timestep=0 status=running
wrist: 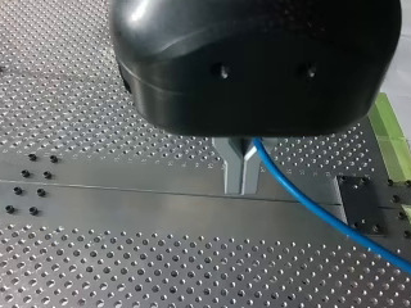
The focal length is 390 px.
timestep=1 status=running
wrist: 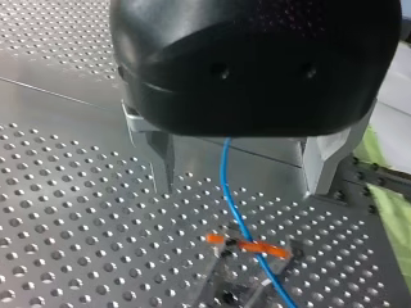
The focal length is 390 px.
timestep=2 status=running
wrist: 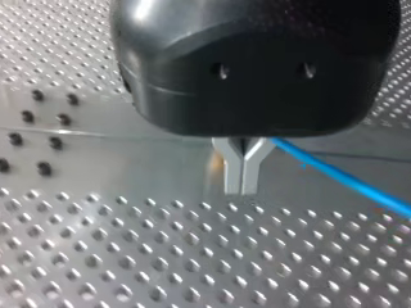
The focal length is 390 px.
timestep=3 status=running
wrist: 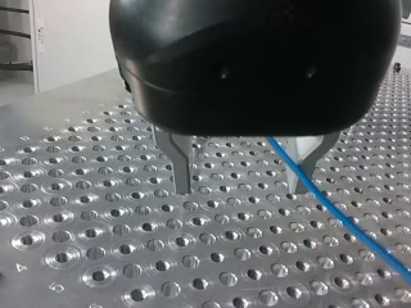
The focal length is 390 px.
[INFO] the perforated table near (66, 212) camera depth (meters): 0.205
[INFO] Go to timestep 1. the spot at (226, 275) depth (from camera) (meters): 0.330
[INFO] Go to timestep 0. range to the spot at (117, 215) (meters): 0.516
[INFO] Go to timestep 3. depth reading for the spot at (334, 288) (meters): 0.189
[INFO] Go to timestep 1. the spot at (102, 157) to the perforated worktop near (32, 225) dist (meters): 0.104
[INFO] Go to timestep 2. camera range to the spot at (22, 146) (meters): 0.308
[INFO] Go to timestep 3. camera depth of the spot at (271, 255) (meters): 0.201
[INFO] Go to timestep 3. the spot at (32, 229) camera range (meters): 0.191
